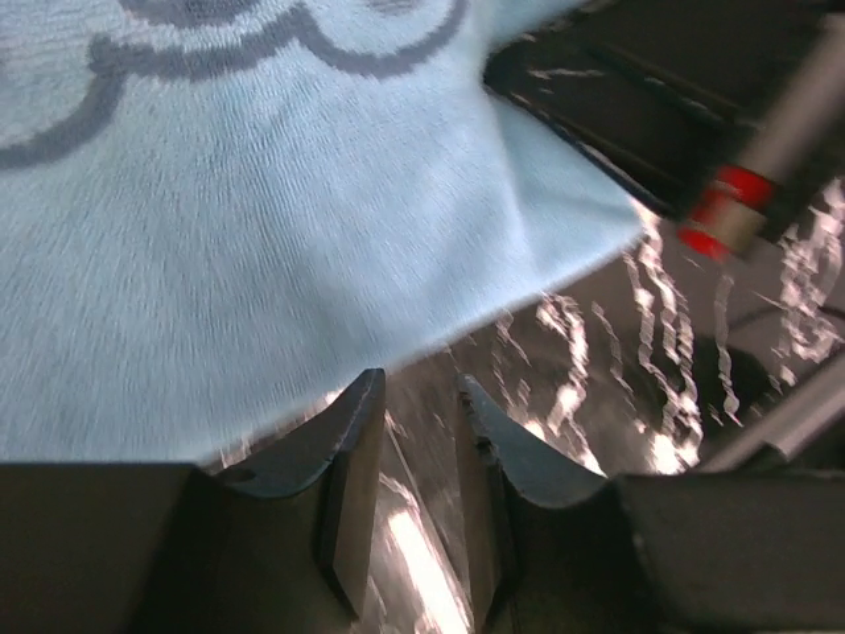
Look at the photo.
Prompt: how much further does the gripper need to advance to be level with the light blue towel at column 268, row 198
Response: 2.5 centimeters

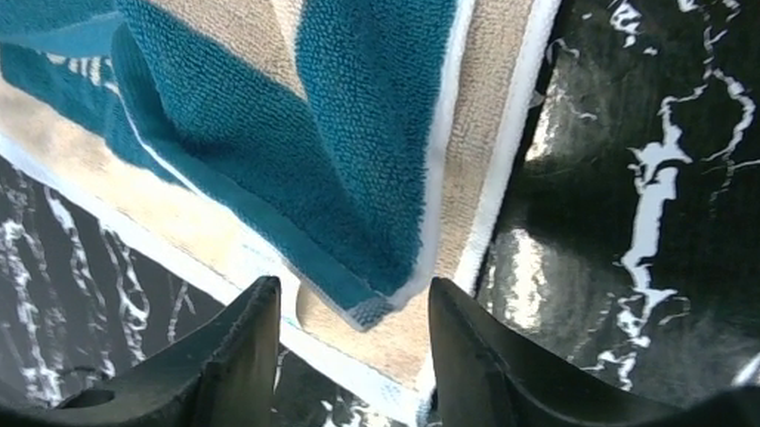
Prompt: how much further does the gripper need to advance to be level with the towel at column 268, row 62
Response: 7.1 centimeters

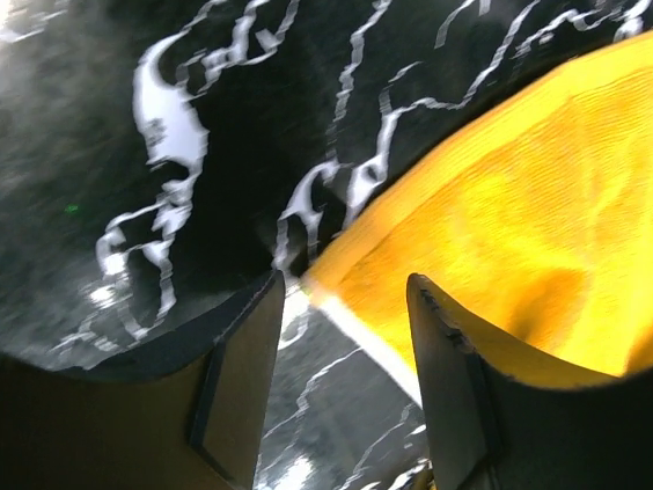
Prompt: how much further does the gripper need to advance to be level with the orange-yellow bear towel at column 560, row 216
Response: 3.8 centimeters

